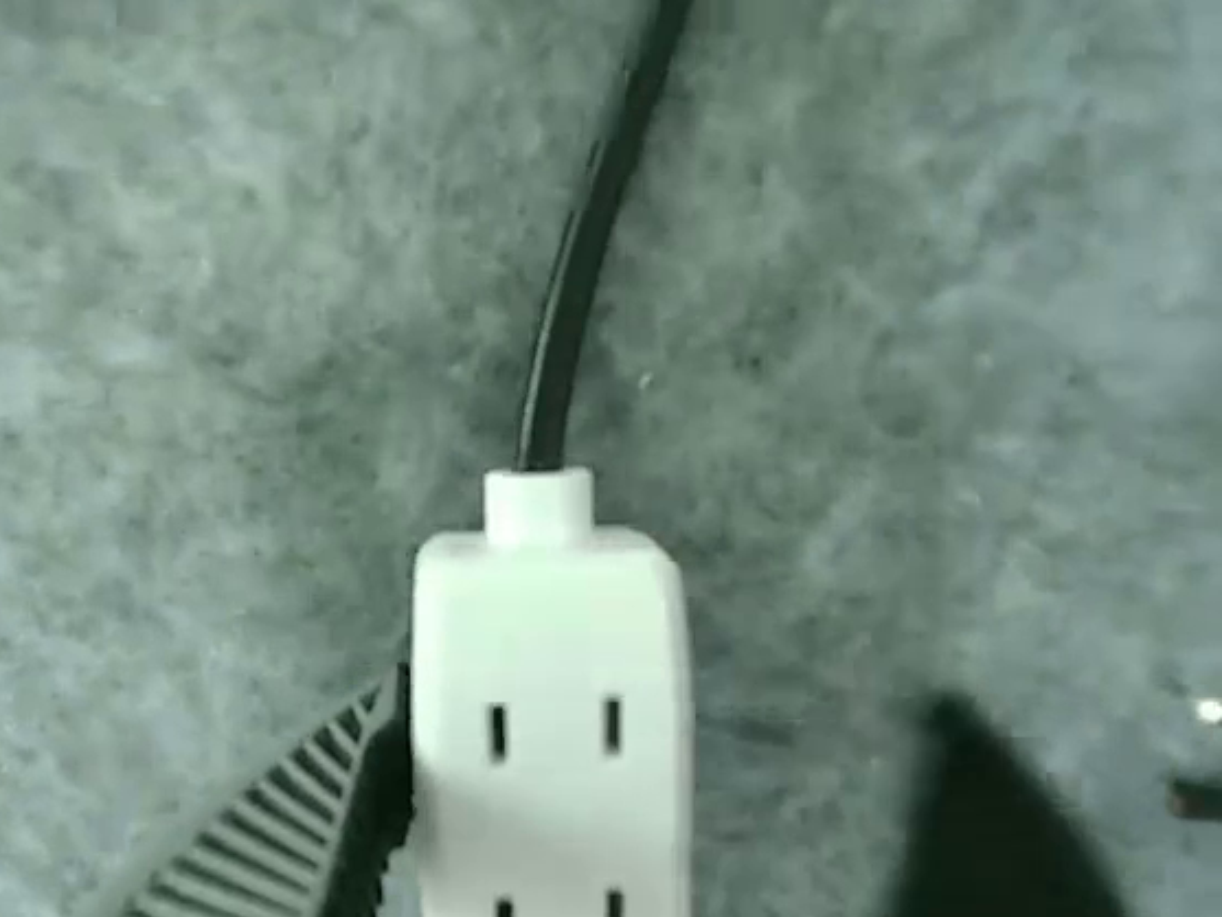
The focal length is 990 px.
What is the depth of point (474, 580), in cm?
9.6
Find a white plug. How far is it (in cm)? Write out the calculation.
Position in the image: (551, 652)
Edges: (413, 735), (689, 726)
Apparent span = √((689 − 413)² + (735 − 726)²) = 276 px
True span ≈ 2.7 cm
Distance = focal length × true span / apparent span = 990 × 2.7 / 276 = 9.7 cm
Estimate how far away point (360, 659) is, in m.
0.117
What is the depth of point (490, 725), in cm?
9.7
